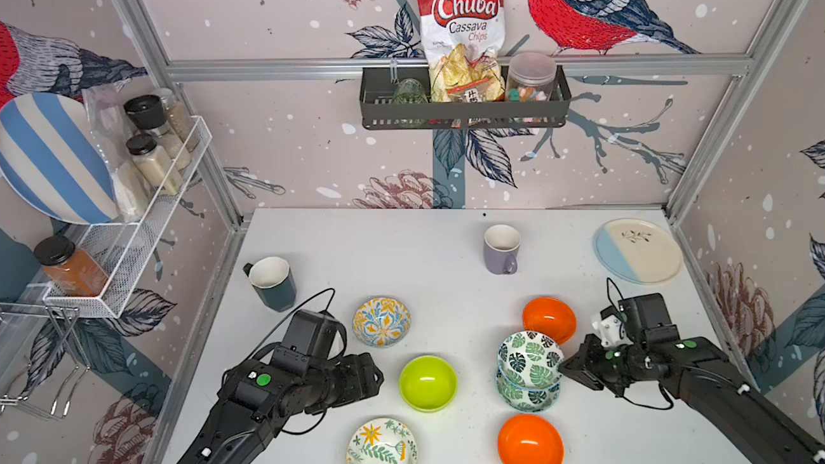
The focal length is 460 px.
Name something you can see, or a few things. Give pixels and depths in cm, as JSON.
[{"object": "yellow flower bowl", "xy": [382, 454], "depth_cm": 82.9}, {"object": "blue striped plate", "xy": [48, 149], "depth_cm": 67.5}, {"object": "large orange bowl", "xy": [530, 446], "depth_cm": 83.7}, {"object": "dark green mug", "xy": [270, 277], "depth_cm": 101.5}, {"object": "black lid spice jar", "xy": [171, 124], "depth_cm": 84.7}, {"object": "red cassava chips bag", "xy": [462, 7], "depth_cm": 80.5}]
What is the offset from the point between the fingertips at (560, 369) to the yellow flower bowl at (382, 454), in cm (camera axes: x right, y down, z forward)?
-32.1, 15.1, -0.7
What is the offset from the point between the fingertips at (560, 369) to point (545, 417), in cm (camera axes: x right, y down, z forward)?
-2.2, 9.6, 2.3
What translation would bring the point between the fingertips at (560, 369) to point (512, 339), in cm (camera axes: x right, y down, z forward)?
-8.0, -4.6, 4.4
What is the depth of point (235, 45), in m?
0.925
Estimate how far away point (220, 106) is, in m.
1.040
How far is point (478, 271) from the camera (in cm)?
113.5
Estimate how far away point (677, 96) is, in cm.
105.1
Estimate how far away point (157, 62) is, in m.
0.913
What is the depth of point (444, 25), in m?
0.805
